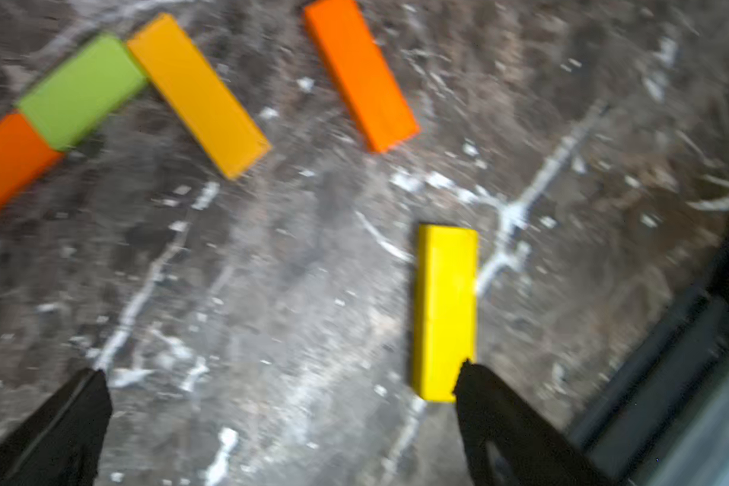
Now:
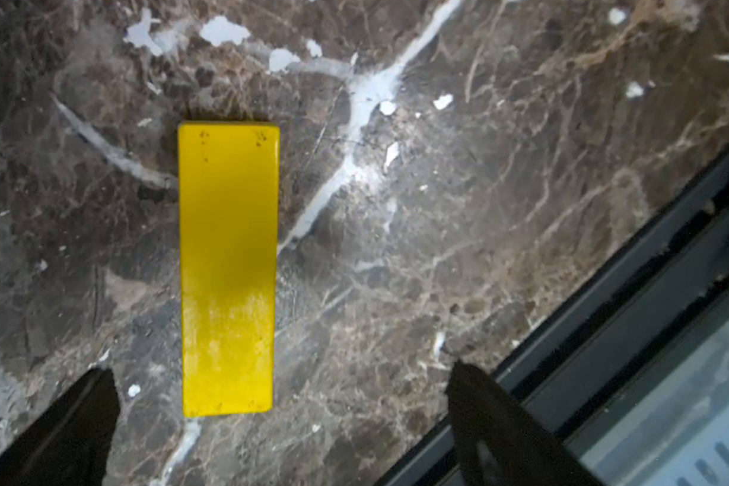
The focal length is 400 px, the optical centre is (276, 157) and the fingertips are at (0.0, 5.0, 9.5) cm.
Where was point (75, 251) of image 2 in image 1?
[357, 295]
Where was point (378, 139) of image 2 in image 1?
[515, 240]
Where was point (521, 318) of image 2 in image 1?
[605, 360]
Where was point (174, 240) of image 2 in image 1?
[409, 292]
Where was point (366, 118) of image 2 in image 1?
[508, 228]
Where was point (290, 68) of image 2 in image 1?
[470, 200]
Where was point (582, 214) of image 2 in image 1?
[632, 292]
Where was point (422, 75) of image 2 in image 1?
[536, 207]
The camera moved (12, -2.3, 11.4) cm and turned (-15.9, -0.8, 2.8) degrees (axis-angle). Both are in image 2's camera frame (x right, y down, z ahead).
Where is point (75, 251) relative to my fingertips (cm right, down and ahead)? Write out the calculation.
Match in image 1: (357, 295)
Lens distortion: small
Corrected for the turn = (357, 295) rotated by (15.9, 0.8, -2.8) degrees = (362, 175)
Parallax in x = 362 - 75 = 287 px
Pixels from centre = 362 - 276 = 86 px
Depth = (focal length * move right - pixels from centre * move ahead) / parallax = (400 * 12 - 86 * 11.4) / 287 = (4800 - 980.4) / 287 = 3819.6 / 287 = 13.3 cm
Right of the camera = (x - centre x) * depth / focal length = (75 - 276) * 13.3 / 400 = -6.7 cm
Down from the camera = (y - centre y) * depth / focal length = (251 - 157) * 13.3 / 400 = 3.1 cm
Offset = (right, down, depth) - fingertips = (-6.7, 3.1, 13.3) - (0.0, 5.0, 9.5) = (-6.7, -1.9, 3.8) cm
Between the fingers? no
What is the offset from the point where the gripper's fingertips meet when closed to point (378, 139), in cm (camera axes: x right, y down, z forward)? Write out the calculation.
Match in image 1: (515, 240)
Lens distortion: small
Corrected for the turn = (515, 240) rotated by (15.9, 0.8, -2.8) degrees = (520, 116)
Parallax in x = 520 - 378 = 142 px
Pixels from centre = 520 - 276 = 244 px
Depth = (focal length * move right - pixels from centre * move ahead) / parallax = (400 * 12 - 244 * 11.4) / 142 = (4800 - 2781.6) / 142 = 2018.4 / 142 = 14.2 cm
Right of the camera = (x - centre x) * depth / focal length = (378 - 276) * 14.2 / 400 = 3.6 cm
Down from the camera = (y - centre y) * depth / focal length = (139 - 157) * 14.2 / 400 = -0.6 cm
Offset = (right, down, depth) - fingertips = (3.6, -0.6, 14.2) - (0.0, 5.0, 9.5) = (3.6, -5.6, 4.7) cm
Between the fingers? no
